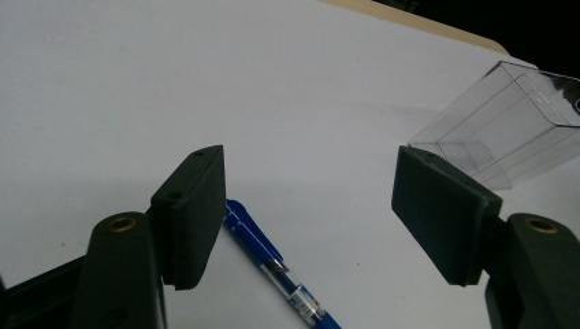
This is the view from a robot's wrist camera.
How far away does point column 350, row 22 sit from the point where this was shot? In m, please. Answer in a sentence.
Measured from the camera, point column 350, row 22 is 0.391 m away.
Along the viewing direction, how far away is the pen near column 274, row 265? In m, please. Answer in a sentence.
The range from the camera to the pen near column 274, row 265 is 0.173 m.
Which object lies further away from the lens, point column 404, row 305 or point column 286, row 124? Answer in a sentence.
From the camera's viewpoint, the farther of point column 404, row 305 and point column 286, row 124 is point column 286, row 124.
